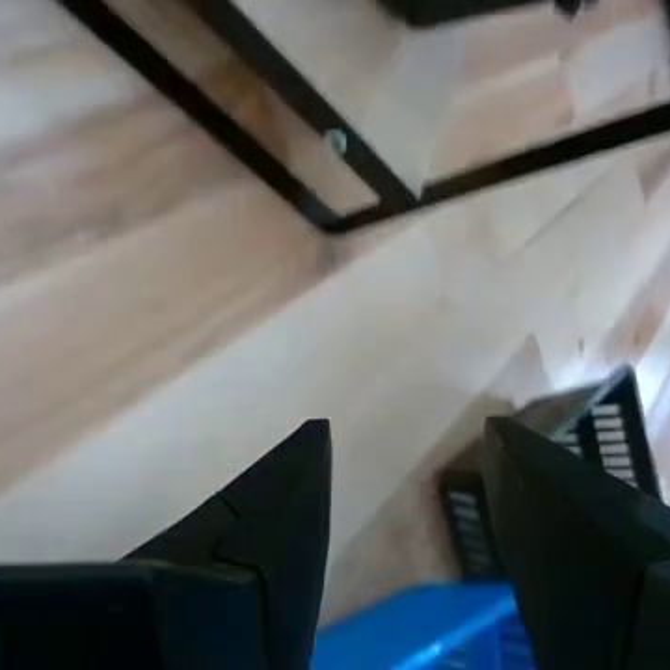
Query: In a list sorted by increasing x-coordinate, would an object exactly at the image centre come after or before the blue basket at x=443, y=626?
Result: Before.
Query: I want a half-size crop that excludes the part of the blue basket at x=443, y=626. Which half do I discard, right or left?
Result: Right.
